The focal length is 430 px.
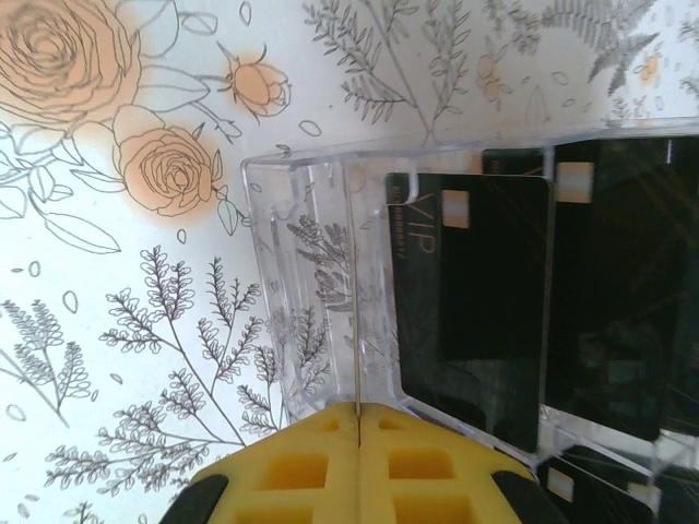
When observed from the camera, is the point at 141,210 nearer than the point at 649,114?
Yes

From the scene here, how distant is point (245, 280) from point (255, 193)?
0.030 metres

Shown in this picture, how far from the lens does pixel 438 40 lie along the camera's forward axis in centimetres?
16.5

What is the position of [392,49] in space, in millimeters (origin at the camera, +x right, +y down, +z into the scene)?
(15, -78, 157)

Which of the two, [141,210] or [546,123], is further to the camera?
[546,123]

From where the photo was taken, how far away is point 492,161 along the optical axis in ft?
0.366

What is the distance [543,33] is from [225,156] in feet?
0.507

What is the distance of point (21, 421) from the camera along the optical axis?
12.7cm

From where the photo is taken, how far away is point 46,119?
113 mm

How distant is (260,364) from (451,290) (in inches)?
3.06

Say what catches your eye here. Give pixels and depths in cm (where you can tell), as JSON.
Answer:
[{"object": "credit cards", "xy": [470, 295], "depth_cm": 12.8}, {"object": "clear tray", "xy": [295, 273]}]

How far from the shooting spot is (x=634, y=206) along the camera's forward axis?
0.104 meters

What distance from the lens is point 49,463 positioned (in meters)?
0.133

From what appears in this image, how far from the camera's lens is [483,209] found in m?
0.115

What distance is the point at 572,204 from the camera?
0.371 ft

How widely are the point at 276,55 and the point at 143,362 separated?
110mm

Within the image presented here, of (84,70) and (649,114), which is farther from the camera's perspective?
(649,114)

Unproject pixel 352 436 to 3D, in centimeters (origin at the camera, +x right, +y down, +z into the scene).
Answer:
(0.0, 3.1, 7.5)
